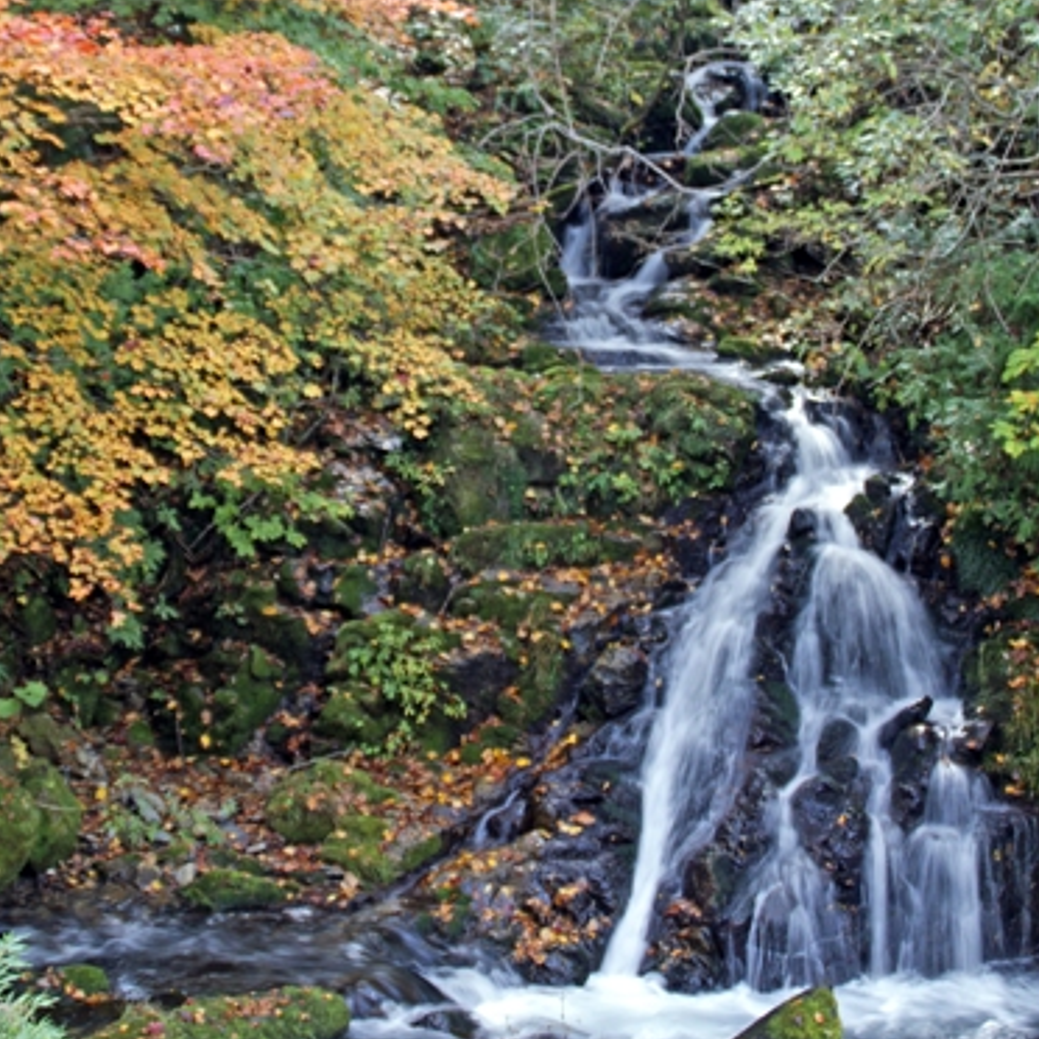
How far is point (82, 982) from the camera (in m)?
7.438
